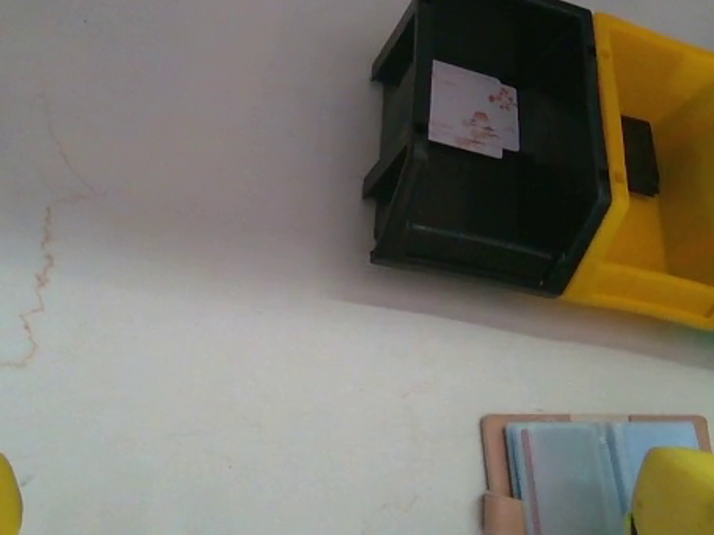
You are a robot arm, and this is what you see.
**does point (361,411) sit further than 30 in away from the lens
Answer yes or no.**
no

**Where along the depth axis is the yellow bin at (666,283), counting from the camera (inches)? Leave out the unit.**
15.0

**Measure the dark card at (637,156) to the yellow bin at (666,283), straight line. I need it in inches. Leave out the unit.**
5.0

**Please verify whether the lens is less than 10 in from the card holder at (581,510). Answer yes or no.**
no

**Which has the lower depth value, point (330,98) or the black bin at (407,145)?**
black bin at (407,145)

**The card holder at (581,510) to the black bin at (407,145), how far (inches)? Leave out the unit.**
8.9

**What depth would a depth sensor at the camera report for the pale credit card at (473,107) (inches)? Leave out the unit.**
16.8

